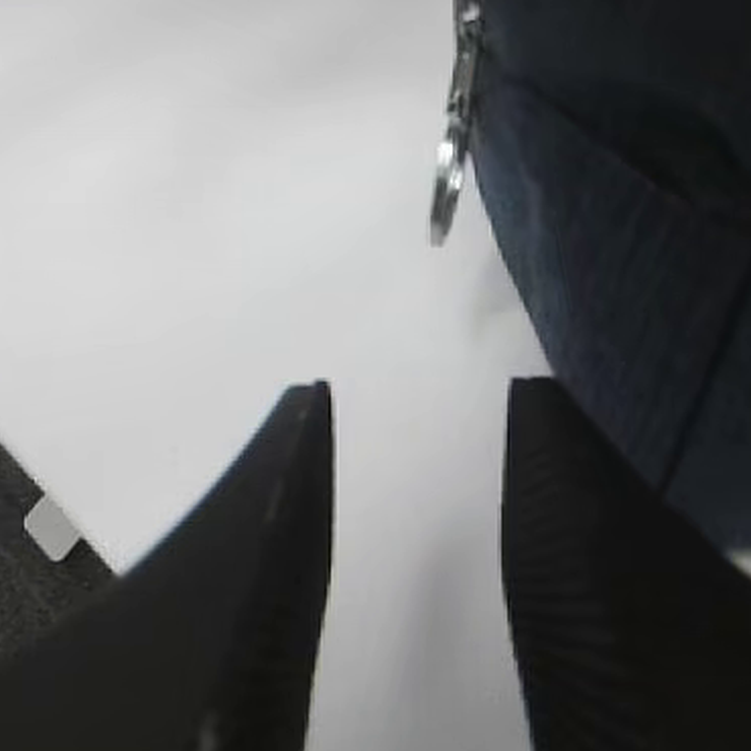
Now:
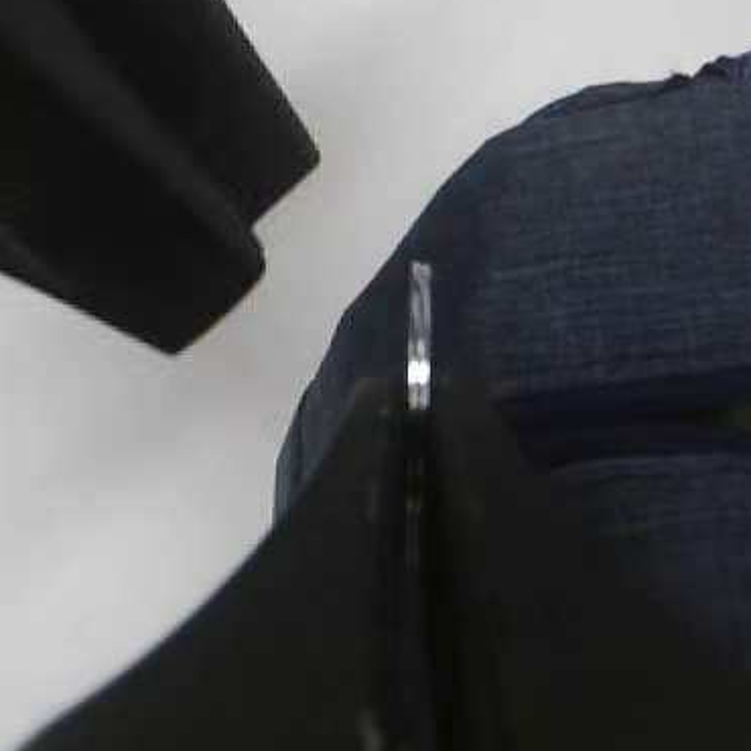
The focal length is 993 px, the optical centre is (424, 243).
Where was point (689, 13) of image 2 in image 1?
out of view
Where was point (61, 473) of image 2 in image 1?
[247, 68]
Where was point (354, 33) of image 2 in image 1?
out of view
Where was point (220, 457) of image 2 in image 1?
[403, 54]
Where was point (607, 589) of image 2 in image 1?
on the gripper
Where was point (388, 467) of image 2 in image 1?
on the gripper
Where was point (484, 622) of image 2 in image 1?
on the gripper
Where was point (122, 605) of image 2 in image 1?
[301, 169]
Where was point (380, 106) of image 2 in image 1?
out of view
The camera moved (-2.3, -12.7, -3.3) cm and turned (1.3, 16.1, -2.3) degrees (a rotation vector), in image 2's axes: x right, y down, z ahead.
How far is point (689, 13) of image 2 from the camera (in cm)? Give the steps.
In image 1: out of view, so can't triangulate
Depth by eye ~ 54.9 cm
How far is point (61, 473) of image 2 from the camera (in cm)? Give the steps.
In image 1: (247, 68)
Lens distortion: small
Without the rotation = (247, 68) rotated by (-1.3, -16.1, 2.3) degrees = (-55, 62)
Disparity in y = 62 - 473 = -411 px
Pixels from centre = 62 - 243 = -181 px
Depth = (focal length * move down - pixels from centre * move ahead) / disparity = (993 * (-12.7) - (-181) * (-3.3)) / (-411) = (-12611.1 - 597.3) / (-411) = -13208.4 / (-411) = 32.1 cm
